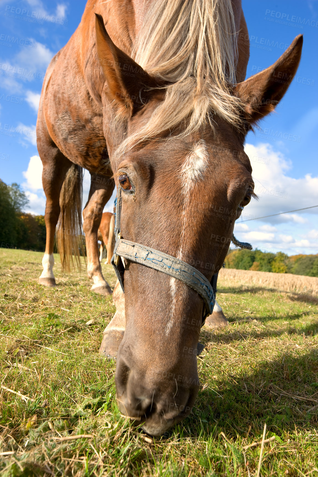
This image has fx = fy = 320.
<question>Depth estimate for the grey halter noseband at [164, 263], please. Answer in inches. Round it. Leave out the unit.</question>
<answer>18</answer>
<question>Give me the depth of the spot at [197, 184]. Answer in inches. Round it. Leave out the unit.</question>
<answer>20</answer>
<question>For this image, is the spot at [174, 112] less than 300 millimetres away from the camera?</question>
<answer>no</answer>
